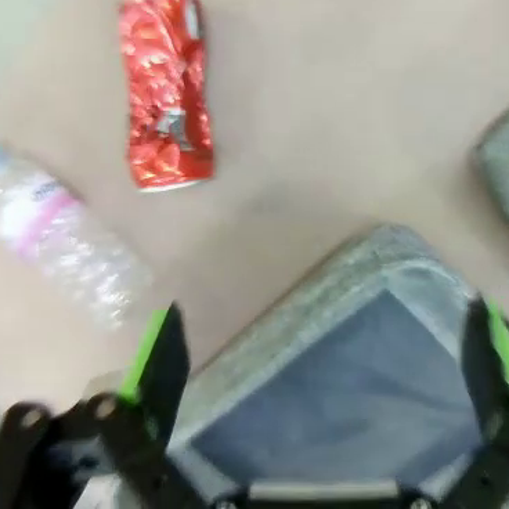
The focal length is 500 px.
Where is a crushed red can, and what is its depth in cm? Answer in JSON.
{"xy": [159, 25], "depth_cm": 28.8}
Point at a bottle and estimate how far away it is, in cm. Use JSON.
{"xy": [43, 221], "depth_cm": 30.9}
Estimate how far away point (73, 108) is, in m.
0.346
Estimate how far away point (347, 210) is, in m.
0.339
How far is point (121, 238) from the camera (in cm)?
35.4
